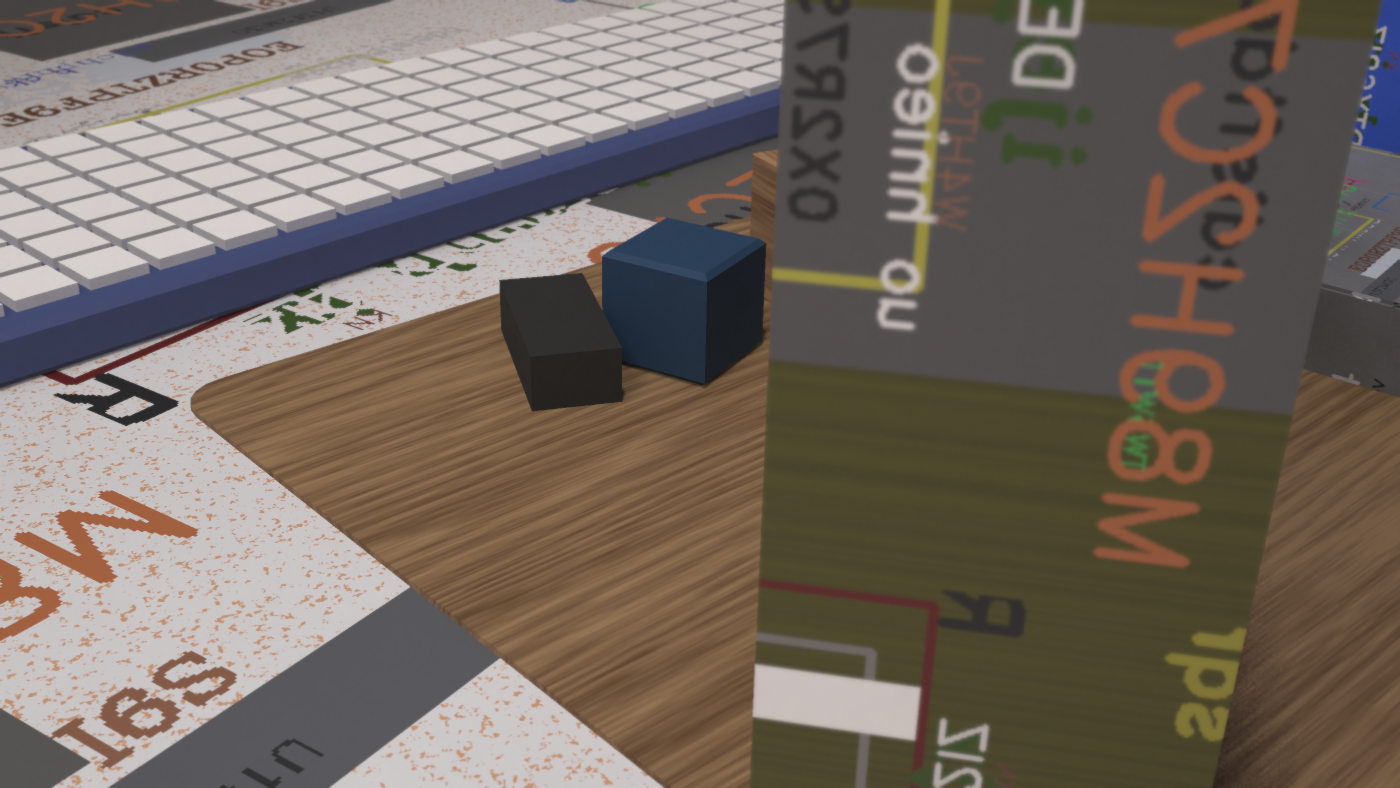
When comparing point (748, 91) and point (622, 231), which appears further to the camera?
point (748, 91)

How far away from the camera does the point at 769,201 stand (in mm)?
411

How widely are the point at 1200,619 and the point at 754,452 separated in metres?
0.175

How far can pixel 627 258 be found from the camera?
373mm

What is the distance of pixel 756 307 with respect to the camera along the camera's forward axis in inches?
15.34

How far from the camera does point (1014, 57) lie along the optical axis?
15.6cm

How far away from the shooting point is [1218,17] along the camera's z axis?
150mm

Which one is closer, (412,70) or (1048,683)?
(1048,683)

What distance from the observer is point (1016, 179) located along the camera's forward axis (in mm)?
161

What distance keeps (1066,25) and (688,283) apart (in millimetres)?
216

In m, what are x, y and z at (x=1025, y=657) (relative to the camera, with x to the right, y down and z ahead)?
(0.039, 0.031, 0.187)

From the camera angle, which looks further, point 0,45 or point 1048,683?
point 0,45

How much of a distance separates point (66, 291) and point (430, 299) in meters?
0.091

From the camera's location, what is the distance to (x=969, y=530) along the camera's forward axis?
0.181 meters

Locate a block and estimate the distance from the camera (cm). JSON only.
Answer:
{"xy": [685, 298], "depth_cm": 36.8}

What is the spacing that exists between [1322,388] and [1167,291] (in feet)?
0.796

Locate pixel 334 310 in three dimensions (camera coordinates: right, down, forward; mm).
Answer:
(-97, -22, 416)

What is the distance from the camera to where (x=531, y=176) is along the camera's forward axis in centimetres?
47.5
